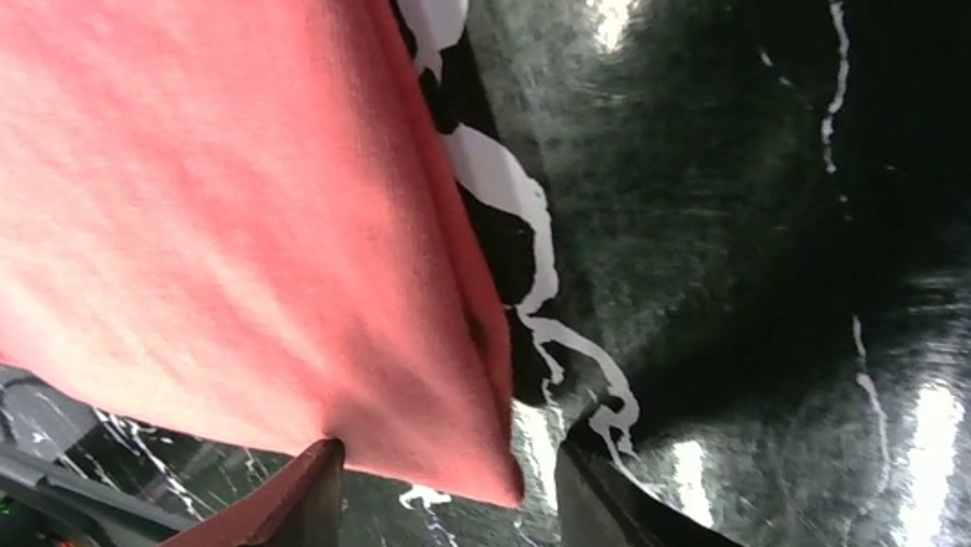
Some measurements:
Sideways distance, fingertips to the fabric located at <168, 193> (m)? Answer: 0.048 left
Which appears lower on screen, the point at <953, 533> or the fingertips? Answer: the point at <953, 533>
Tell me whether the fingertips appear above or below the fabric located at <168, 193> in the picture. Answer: below
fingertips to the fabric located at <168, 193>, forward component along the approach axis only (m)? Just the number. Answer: 0.020
